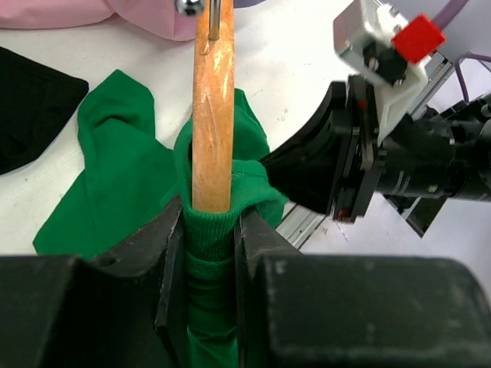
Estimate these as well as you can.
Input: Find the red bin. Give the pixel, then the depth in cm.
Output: not visible
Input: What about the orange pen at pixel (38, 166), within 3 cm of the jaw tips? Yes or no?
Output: can't see any orange pen
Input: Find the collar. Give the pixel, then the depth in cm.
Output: (210, 236), 10.2 cm
